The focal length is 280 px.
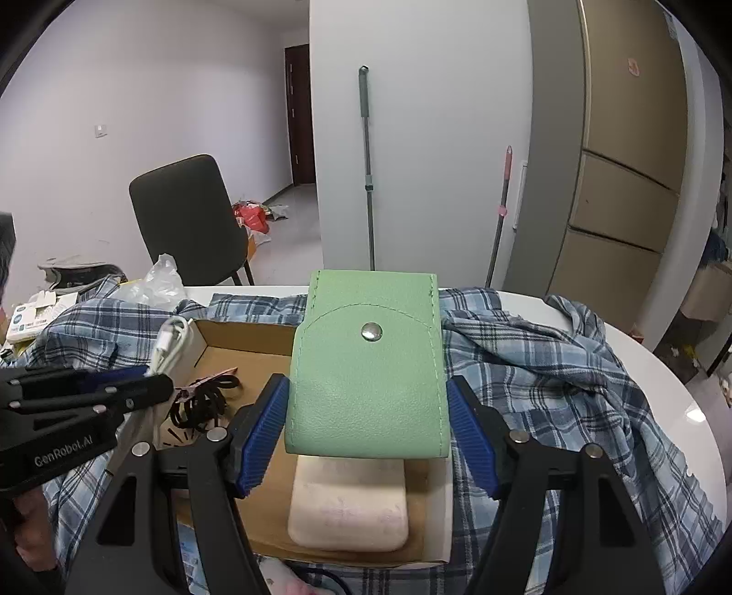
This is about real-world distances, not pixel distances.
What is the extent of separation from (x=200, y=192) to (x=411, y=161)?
846mm

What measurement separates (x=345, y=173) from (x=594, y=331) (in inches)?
45.20

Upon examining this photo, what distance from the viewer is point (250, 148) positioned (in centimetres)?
255.9

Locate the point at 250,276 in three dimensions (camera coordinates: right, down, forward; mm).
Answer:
(-671, -170, 1556)

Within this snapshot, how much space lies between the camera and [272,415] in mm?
93

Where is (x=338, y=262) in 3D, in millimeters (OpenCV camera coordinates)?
(-135, -220, 1440)

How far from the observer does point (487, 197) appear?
111.0 cm

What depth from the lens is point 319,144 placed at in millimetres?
1087

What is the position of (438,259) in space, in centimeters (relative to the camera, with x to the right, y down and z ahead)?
(36.4, -22.5, 133.3)

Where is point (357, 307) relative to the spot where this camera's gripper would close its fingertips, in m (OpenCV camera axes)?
(-0.004, -0.035, 0.009)

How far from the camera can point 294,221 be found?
8.767 ft

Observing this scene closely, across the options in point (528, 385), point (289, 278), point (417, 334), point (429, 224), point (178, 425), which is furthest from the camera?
point (289, 278)

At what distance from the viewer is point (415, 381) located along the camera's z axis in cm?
11.6

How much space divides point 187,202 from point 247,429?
0.974 metres

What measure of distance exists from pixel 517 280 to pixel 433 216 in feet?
1.602

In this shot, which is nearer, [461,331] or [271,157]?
[461,331]

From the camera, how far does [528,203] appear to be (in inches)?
39.16

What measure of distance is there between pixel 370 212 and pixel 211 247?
2.284 feet

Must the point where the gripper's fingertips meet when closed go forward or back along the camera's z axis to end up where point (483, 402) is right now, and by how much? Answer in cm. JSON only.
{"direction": "forward", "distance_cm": 8.8}

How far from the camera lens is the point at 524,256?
107.2 centimetres

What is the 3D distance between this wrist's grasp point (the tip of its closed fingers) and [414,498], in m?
0.108

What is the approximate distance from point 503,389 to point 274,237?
2453mm

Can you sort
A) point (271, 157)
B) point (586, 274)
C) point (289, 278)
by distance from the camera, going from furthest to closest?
point (271, 157)
point (289, 278)
point (586, 274)

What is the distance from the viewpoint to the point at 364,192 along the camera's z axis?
119.8 centimetres

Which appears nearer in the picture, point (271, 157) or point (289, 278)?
point (289, 278)

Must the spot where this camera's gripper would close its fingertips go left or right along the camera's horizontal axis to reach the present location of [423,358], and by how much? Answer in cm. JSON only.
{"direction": "right", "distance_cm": 2.5}

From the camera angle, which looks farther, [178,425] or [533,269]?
[533,269]
